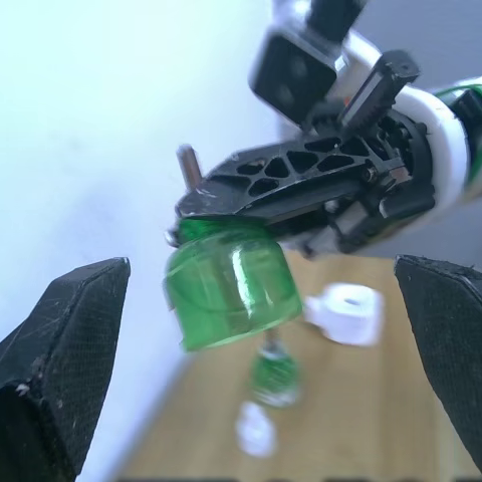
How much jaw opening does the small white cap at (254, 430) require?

0.035 m

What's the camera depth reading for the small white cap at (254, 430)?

0.352 m

